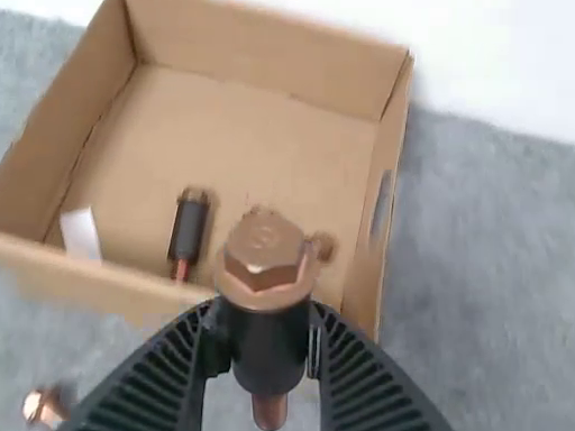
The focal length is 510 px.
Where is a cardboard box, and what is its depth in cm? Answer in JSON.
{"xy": [253, 104], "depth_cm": 36.4}
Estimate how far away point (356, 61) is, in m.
0.337
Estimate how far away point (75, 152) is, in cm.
32.0
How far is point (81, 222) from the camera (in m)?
0.312
